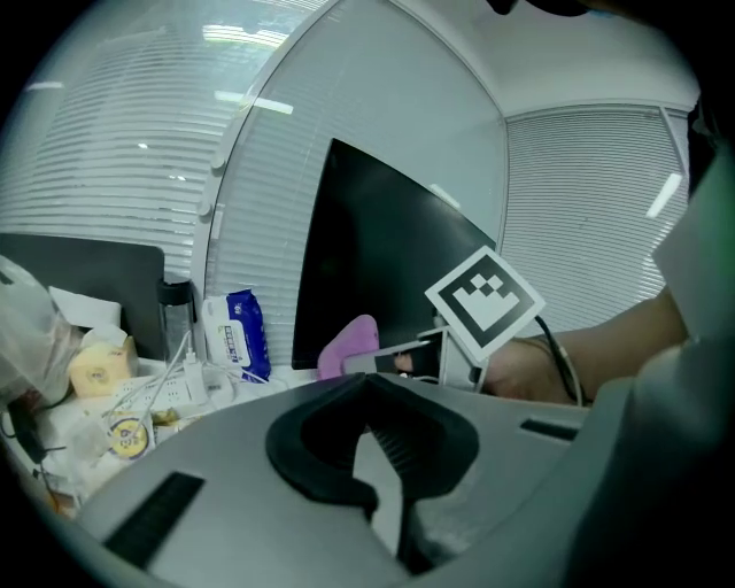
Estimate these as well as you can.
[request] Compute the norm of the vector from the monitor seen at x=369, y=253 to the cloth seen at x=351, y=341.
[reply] 148 mm
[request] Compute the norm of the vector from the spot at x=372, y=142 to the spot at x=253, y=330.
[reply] 552 mm
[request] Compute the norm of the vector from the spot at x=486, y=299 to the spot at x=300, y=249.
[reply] 381 mm
